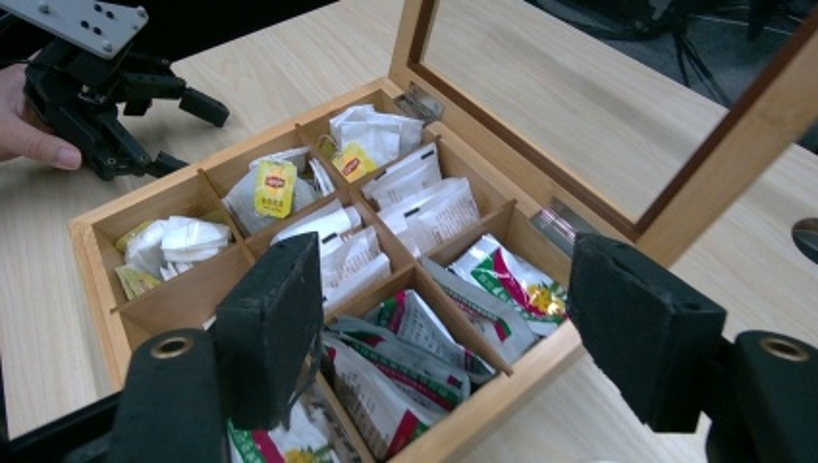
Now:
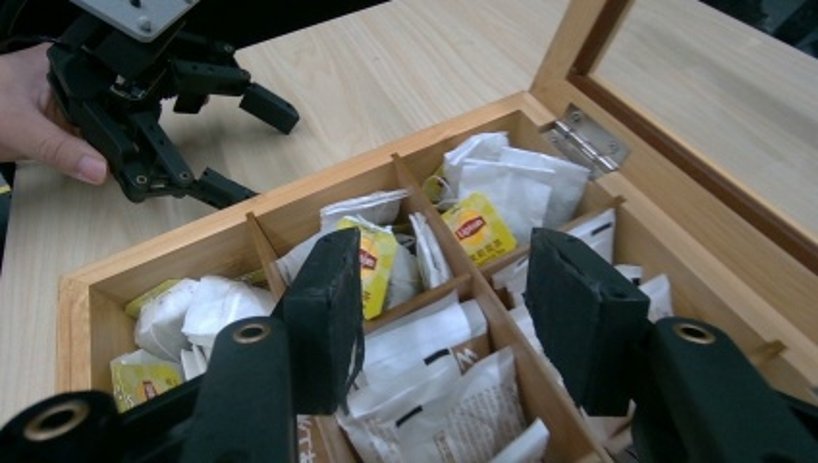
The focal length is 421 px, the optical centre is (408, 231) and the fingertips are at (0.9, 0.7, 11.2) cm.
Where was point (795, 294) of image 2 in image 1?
[522, 173]
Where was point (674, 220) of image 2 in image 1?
[469, 145]
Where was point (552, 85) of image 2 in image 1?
[400, 71]
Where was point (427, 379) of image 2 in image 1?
[325, 253]
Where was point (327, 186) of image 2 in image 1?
[252, 147]
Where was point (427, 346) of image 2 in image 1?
[323, 232]
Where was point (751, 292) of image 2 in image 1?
[505, 177]
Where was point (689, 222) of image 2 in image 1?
[476, 144]
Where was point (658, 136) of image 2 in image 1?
[458, 96]
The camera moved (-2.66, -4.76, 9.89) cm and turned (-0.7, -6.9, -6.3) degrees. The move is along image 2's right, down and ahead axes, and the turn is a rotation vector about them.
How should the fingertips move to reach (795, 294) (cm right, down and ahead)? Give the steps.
In image 1: (522, 173)
Lens distortion: small
With the camera's turn undone = (522, 173) rotated by (0.7, 6.9, 6.3) degrees = (585, 181)
Parallax in x = 585 - 795 = -210 px
Pixels from centre = 585 - 408 = 177 px
Depth = (focal length × move right - pixels from centre × move ahead) / parallax = (421 × (-2.66) - 177 × 9.89) / (-210) = (-1119.86 - 1750.53) / (-210) = -2870.39 / (-210) = 13.7 cm
Right of the camera = (x - centre x) × depth / focal length = (795 - 408) × 13.7 / 421 = 12.6 cm
Down from the camera = (y - centre y) × depth / focal length = (294 - 231) × 13.7 / 421 = 2.1 cm
Offset = (right, down, depth) - fingertips = (12.6, 2.1, 13.7) - (0.9, 0.7, 11.2) = (11.7, 1.4, 2.5) cm
Between the fingers? no
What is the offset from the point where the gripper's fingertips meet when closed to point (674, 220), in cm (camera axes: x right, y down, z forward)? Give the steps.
In image 1: (469, 145)
Lens distortion: small
With the camera's turn undone = (469, 145) rotated by (0.7, 6.9, 6.3) degrees = (532, 148)
Parallax in x = 532 - 674 = -142 px
Pixels from centre = 532 - 408 = 124 px
Depth = (focal length × move right - pixels from centre × move ahead) / parallax = (421 × (-2.66) - 124 × 9.89) / (-142) = (-1119.86 - 1226.36) / (-142) = -2346.22 / (-142) = 16.5 cm
Right of the camera = (x - centre x) × depth / focal length = (674 - 408) × 16.5 / 421 = 10.4 cm
Down from the camera = (y - centre y) × depth / focal length = (220 - 231) × 16.5 / 421 = -0.4 cm
Offset = (right, down, depth) - fingertips = (10.4, -0.4, 16.5) - (0.9, 0.7, 11.2) = (9.5, -1.1, 5.3) cm
Between the fingers? no
